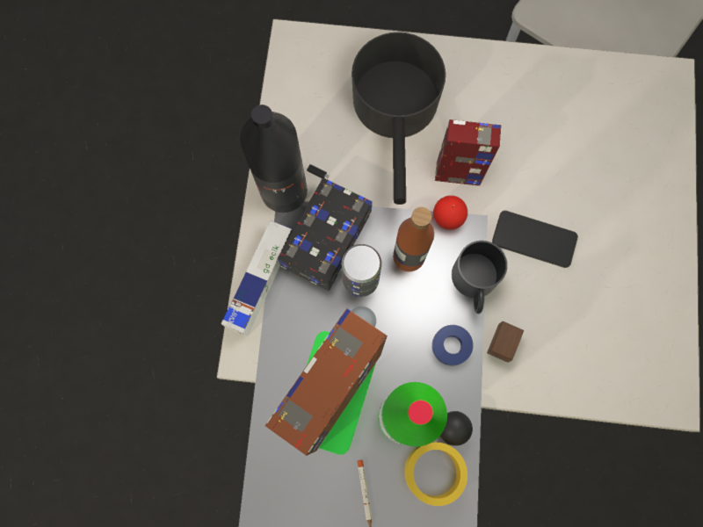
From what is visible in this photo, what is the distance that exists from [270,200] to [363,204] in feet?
0.542

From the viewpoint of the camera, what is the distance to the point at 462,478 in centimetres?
109.1

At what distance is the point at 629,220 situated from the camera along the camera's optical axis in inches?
49.09

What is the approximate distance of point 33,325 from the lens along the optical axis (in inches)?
84.32

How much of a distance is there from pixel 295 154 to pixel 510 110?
480mm

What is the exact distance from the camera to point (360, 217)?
1185 mm

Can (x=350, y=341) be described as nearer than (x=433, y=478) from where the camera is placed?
Yes

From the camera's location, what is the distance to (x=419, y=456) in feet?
3.608

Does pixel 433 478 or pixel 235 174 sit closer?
pixel 433 478

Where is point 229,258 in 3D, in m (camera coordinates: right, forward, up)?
(-0.395, 2.192, 0.016)

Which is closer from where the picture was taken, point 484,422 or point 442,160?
point 442,160

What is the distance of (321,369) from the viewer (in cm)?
74.0

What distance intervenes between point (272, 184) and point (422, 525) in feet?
2.018

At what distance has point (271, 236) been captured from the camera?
1.192 metres

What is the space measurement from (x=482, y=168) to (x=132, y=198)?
1.430 m

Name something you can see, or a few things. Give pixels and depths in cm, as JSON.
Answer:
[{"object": "mug", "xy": [479, 270], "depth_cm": 122.0}, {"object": "bottle", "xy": [413, 415], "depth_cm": 85.9}]

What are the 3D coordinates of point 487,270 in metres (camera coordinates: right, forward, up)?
(0.245, 1.220, -0.013)

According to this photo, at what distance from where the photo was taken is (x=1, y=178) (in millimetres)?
2263
